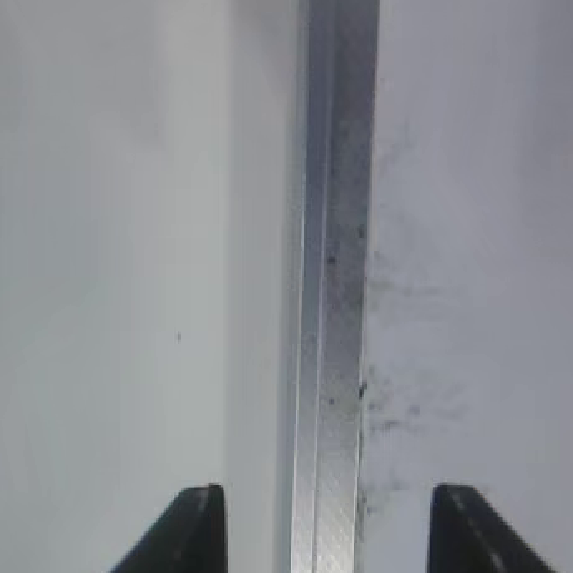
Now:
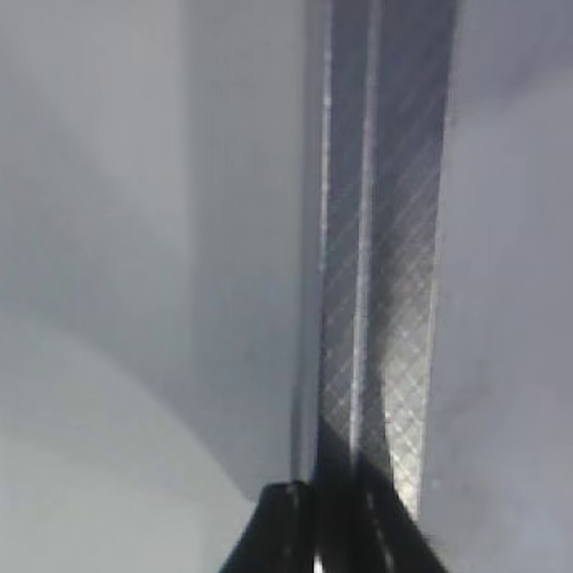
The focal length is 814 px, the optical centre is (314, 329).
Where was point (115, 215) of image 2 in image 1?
[200, 56]
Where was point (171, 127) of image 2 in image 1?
[235, 5]
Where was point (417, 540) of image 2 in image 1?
on the gripper
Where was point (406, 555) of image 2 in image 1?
on the gripper
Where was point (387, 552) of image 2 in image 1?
on the gripper
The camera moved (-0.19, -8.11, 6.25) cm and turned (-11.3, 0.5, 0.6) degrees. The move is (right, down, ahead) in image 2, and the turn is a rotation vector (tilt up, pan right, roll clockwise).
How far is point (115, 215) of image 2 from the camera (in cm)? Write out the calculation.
In image 1: (200, 56)
Lens distortion: small
With the camera's turn undone = (200, 56) rotated by (11.3, -0.5, -0.6) degrees = (178, -137)
Disparity in y = -137 - 215 = -352 px
Pixels from centre = -137 - 329 = -466 px
Depth = (focal length * move down - pixels from centre * move ahead) / disparity = (814 * (-8.11) - (-466) * 6.25) / (-352) = (-6601.54 - (-2912.5)) / (-352) = -3689.04 / (-352) = 10.5 cm
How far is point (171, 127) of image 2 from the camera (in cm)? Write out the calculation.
In image 1: (235, 5)
Lens distortion: small
With the camera's turn undone = (235, 5) rotated by (11.3, -0.5, -0.6) degrees = (214, -199)
Disparity in y = -199 - 127 = -326 px
Pixels from centre = -199 - 329 = -528 px
Depth = (focal length * move down - pixels from centre * move ahead) / disparity = (814 * (-8.11) - (-528) * 6.25) / (-326) = (-6601.54 - (-3300)) / (-326) = -3301.54 / (-326) = 10.1 cm
